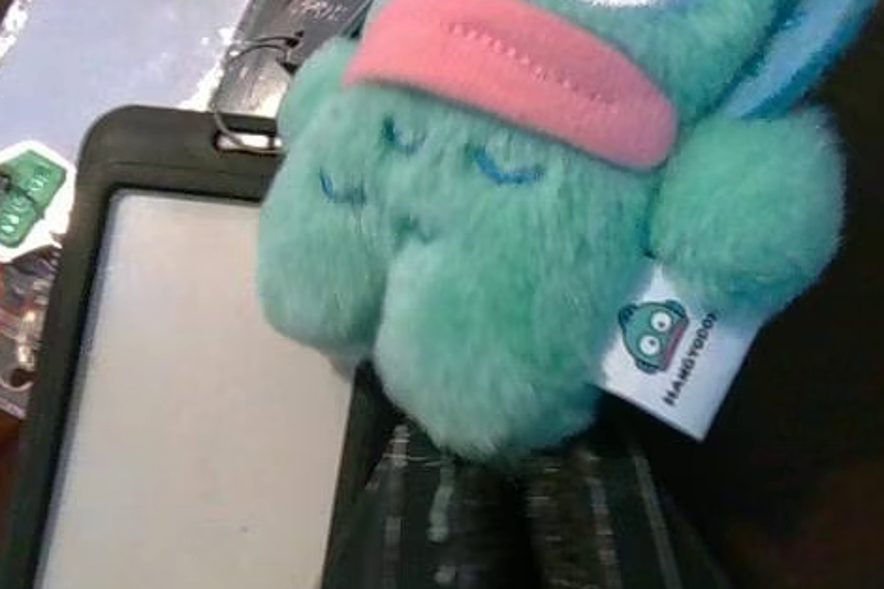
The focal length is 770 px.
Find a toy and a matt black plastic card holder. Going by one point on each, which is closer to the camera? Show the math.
Toy: pixel (540, 155), depth ≈ 7.9 cm
Matt black plastic card holder: pixel (187, 458), depth ≈ 10.8 cm
Depths: 7.9 < 10.8
Closer: toy
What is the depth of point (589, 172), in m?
0.079
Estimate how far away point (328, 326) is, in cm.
8.8
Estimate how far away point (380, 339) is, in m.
0.085
